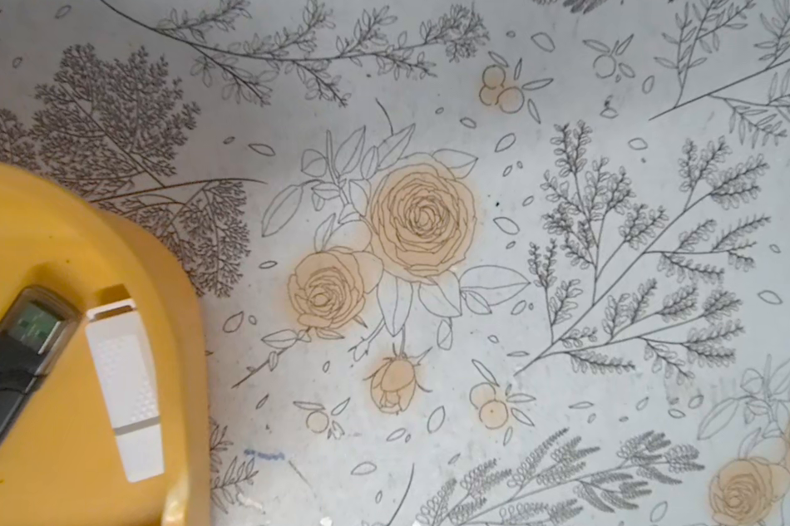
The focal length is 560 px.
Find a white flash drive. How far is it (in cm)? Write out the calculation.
Location: (117, 337)
Endpoints: (108, 304), (153, 476)
Apparent size = sqrt((153 - 108)**2 + (476 - 304)**2) = 178 px
Actual size ~ 5.5 cm
Depth = focal length * actual size / apparent size = 560 * 5.5 / 178 = 17.3 cm
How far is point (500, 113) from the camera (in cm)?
20.1
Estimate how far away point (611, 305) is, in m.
0.209
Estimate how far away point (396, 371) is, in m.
0.202
